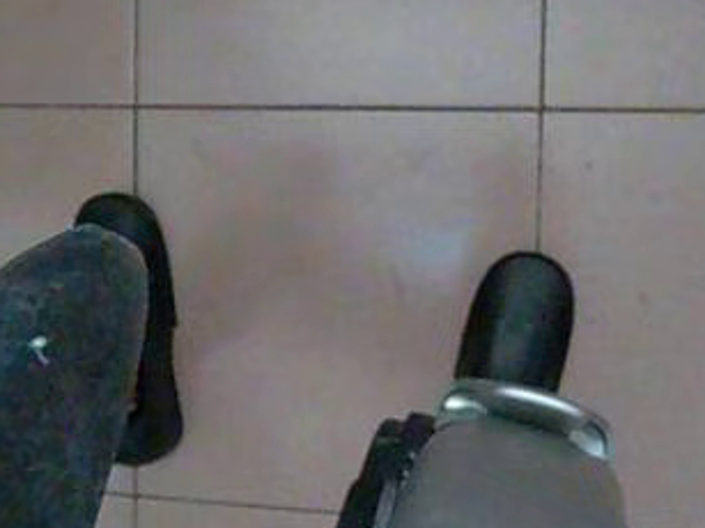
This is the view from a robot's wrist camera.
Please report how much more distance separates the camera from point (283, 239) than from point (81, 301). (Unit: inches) 23.0 inches
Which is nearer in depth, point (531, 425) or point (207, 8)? point (531, 425)
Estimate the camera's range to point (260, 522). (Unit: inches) 27.3 inches
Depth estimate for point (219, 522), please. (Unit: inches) 27.5 inches
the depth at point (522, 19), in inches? 24.4 inches
